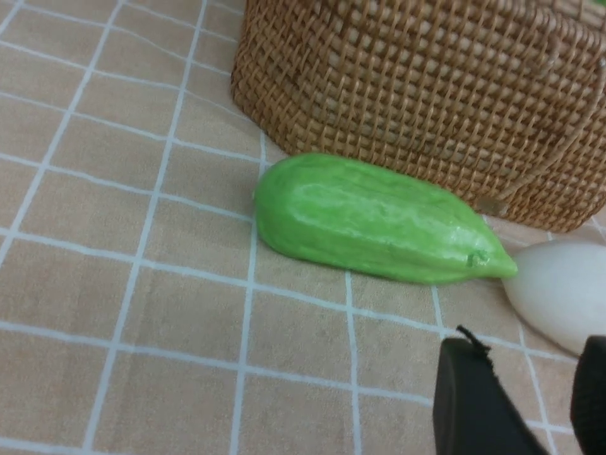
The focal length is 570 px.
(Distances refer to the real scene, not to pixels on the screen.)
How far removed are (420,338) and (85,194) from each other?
0.167 metres

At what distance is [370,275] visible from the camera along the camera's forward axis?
28.5cm

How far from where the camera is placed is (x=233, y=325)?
235 mm

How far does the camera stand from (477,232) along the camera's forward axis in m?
0.263

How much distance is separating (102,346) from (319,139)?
14.8cm

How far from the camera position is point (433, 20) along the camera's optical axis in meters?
0.254

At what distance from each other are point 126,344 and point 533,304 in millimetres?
185

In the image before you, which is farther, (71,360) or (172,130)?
(172,130)

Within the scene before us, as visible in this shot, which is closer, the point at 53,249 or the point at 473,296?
the point at 53,249

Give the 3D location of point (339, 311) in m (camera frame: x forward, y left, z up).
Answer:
(0.263, -0.017, -0.039)

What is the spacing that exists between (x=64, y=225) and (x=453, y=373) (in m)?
0.185

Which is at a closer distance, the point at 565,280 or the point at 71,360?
the point at 71,360

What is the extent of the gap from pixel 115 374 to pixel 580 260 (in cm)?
21.9

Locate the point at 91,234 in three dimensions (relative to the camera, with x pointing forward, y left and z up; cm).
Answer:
(23.7, 8.7, -0.3)

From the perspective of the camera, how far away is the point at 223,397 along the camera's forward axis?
211 mm

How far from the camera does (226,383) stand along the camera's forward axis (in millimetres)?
215

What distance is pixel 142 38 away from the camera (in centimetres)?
34.8

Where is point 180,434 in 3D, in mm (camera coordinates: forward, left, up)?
(195, 42, -71)

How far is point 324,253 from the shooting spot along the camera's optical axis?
250mm

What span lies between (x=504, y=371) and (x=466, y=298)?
0.140 ft

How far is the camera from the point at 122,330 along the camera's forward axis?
0.213m
